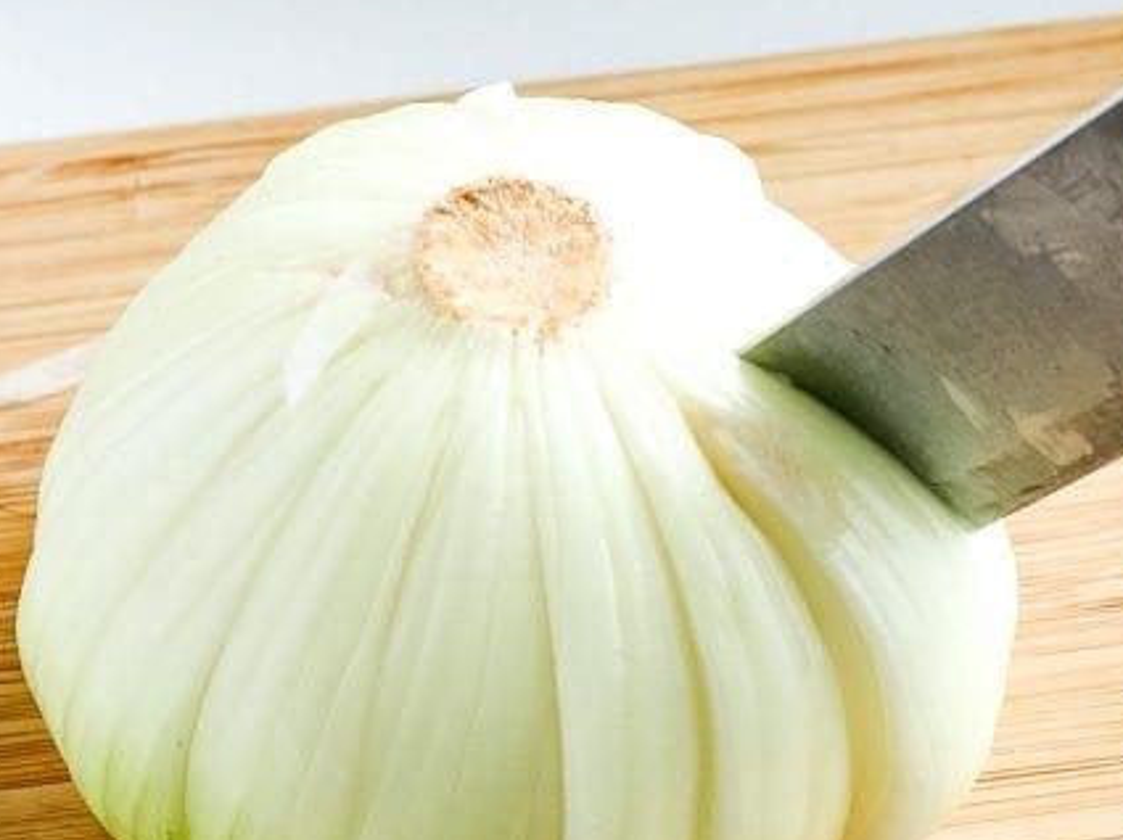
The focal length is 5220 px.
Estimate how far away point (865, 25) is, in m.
0.67
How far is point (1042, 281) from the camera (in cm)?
52.1
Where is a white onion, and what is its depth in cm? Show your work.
Position in the image: (498, 561)
Edge pixels: (85, 381), (978, 764)
Span in pixels = √((978 − 85)² + (764 − 381)²) = 972 px
True span ≈ 9.9 cm
Distance = focal length × true span ÷ span in pixels = 5220 × 9.9 ÷ 972 = 53.2 cm
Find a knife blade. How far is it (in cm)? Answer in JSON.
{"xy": [1113, 262], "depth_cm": 51.5}
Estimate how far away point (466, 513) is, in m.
0.53
